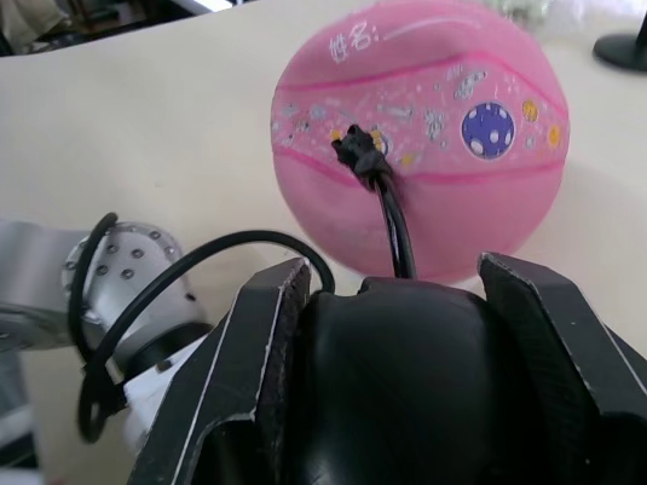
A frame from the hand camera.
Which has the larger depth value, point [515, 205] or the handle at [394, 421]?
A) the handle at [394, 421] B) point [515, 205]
B
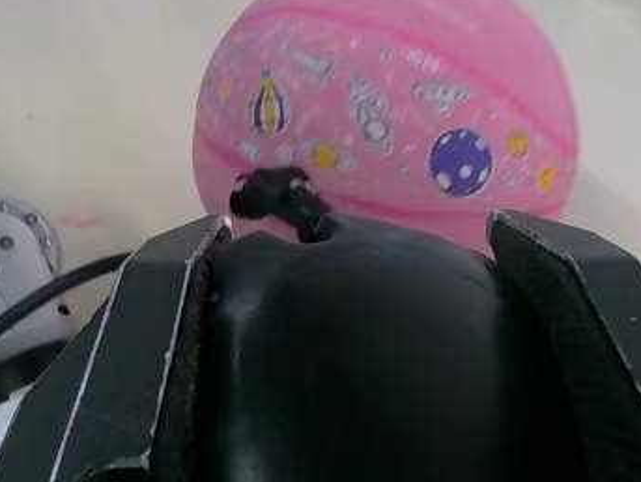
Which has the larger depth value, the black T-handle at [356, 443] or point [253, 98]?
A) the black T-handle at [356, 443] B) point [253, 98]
B
